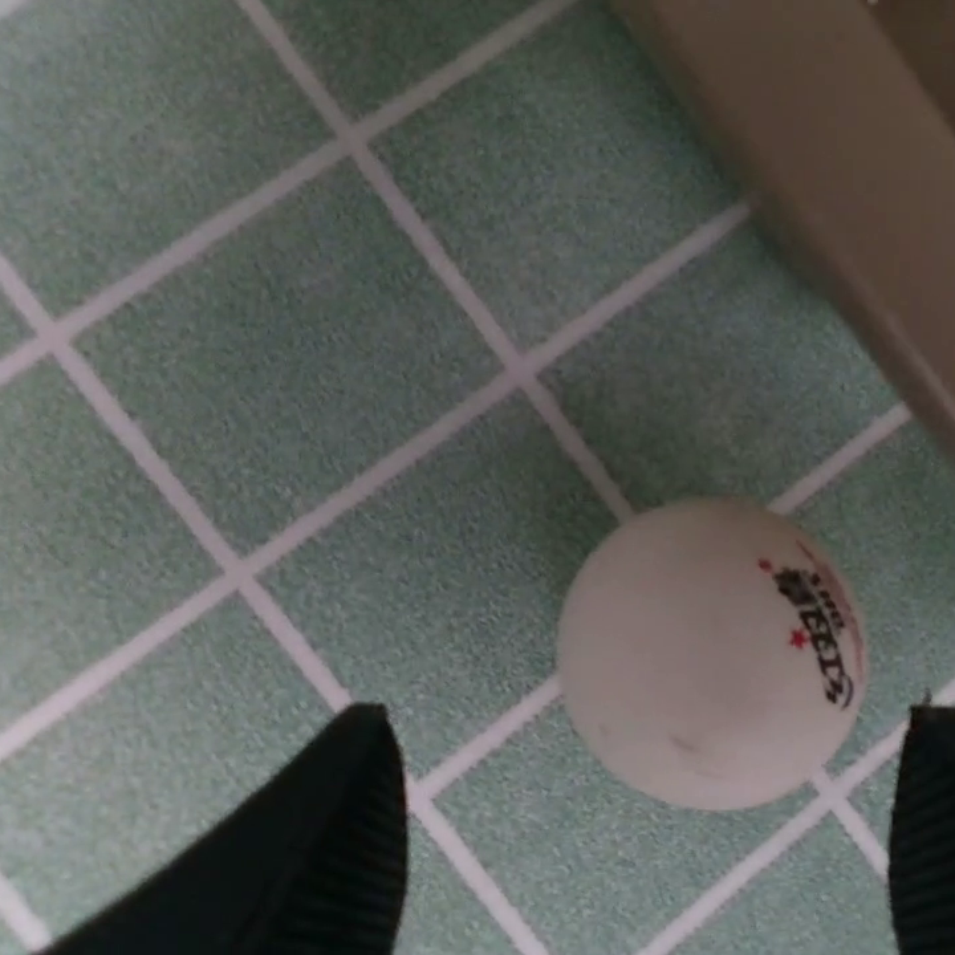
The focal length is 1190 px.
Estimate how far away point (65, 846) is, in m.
0.16
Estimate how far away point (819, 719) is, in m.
0.14
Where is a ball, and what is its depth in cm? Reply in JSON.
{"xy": [708, 650], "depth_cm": 13.9}
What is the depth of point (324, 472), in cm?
16.7
